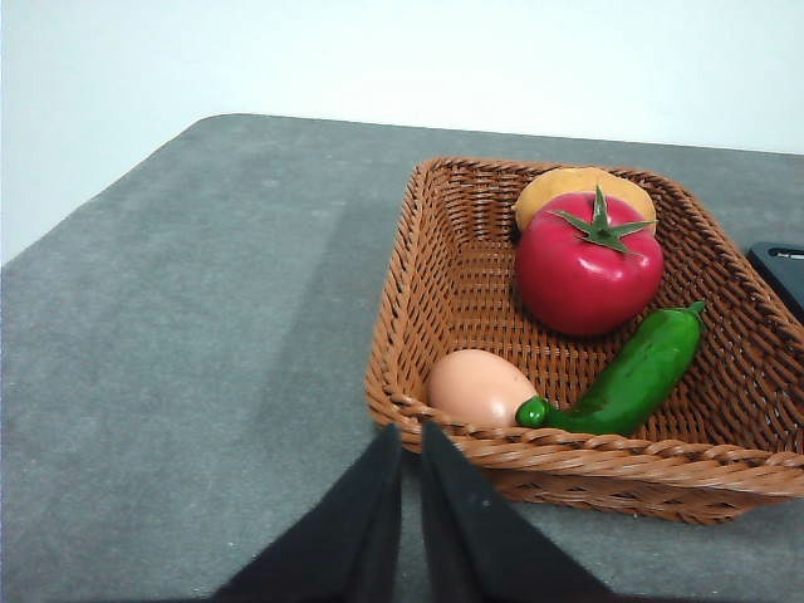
If someone crossed the green cucumber over to the gripper's opposite side, would it move right or left as seen by the camera?
[A] left [B] right
Answer: A
From the camera's view, which side of the green cucumber should you push, right or left, to slide it toward the egg located at x=480, y=387?
[A] left [B] right
Answer: B
Which of the green cucumber or the tomato located at x=588, y=263 survives longer if the picture is cropped downward from its top?
[A] the tomato [B] the green cucumber
Answer: B
